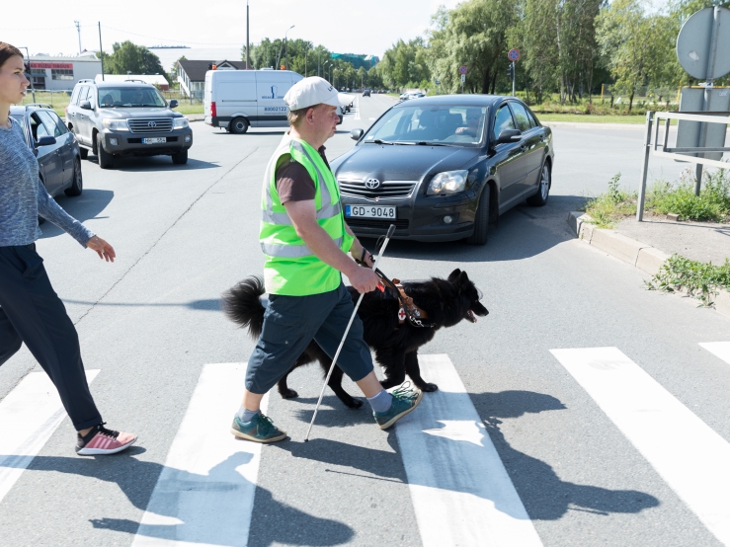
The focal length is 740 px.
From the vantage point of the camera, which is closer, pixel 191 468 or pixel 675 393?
pixel 191 468

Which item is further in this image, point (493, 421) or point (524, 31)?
point (524, 31)

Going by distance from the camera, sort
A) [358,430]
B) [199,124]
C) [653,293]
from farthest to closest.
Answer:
1. [199,124]
2. [653,293]
3. [358,430]

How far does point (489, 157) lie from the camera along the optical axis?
28.8 feet

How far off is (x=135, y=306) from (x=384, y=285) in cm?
309

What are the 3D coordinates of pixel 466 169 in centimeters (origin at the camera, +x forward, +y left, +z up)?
(832, -113, 116)

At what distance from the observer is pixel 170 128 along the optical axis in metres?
16.9

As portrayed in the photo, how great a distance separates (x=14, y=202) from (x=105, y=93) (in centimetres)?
1615

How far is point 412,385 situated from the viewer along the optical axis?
4.56 meters

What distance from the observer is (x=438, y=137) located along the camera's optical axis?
9.31 meters

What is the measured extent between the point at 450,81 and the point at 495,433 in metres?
63.1

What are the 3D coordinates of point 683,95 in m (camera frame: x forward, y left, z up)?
(9.23, -3.87, 2.18)

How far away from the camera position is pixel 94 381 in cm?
466

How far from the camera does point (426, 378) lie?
4781 millimetres

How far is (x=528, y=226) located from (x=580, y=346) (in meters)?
4.73

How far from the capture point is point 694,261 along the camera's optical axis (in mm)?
7046

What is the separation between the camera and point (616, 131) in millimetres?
29560

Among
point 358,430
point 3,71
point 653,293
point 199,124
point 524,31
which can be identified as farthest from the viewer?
point 524,31

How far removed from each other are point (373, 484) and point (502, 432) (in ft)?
2.94

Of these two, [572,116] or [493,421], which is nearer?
[493,421]

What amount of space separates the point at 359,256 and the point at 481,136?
560cm

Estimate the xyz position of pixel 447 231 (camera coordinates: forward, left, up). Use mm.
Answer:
(8127, -901, 458)

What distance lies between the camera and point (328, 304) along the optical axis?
3.67 metres
